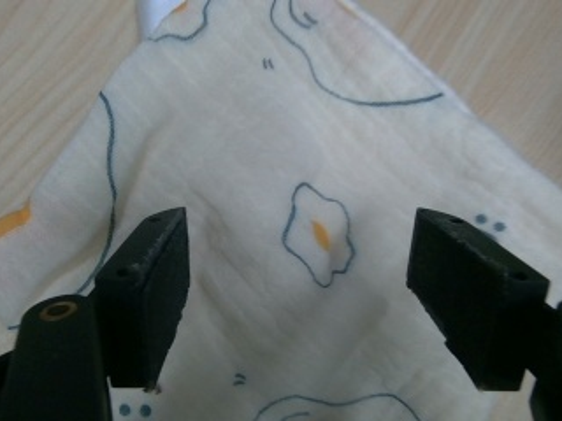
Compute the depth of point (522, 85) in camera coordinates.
About 15 centimeters from the camera.

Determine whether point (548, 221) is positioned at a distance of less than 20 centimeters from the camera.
yes

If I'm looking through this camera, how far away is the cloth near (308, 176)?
It's 13 centimeters away.

